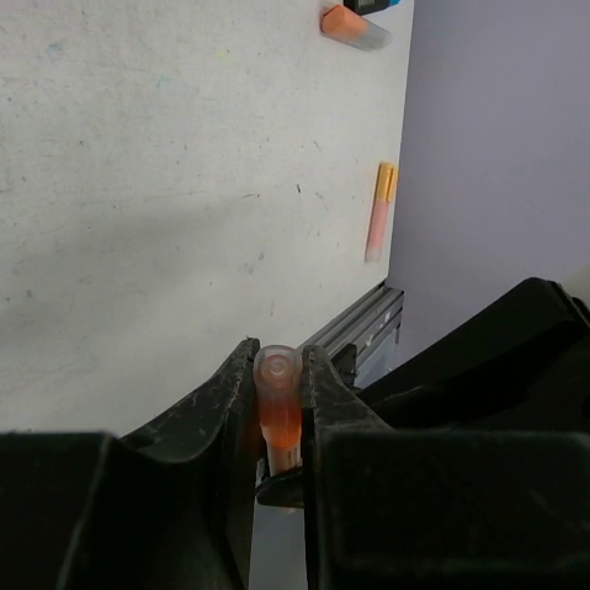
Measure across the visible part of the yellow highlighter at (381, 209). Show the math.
Actual size ≈ 11.9 cm
Opposite edges: (374, 261), (389, 163)
Size in the image = √((389 − 374)² + (261 − 163)²) = 99 px
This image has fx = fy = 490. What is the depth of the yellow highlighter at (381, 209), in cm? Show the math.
Distance from the camera = focal length × actual size ÷ size in the image = 490 × 11.9 ÷ 99 = 58.9 cm
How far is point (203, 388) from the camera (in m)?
0.104
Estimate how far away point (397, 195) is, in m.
0.705
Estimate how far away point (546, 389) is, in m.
0.160
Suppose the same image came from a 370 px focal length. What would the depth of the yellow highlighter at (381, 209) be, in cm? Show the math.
Distance from the camera = focal length × actual size ÷ size in the image = 370 × 11.9 ÷ 99 = 44.5 cm
